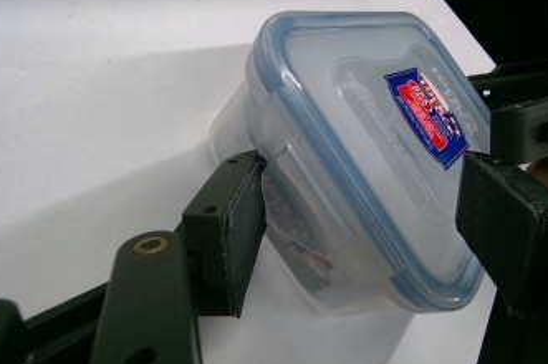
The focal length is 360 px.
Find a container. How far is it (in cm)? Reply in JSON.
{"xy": [356, 108], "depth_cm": 10.1}
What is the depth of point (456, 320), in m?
0.168
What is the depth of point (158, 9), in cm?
14.5
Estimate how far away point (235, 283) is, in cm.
7.0
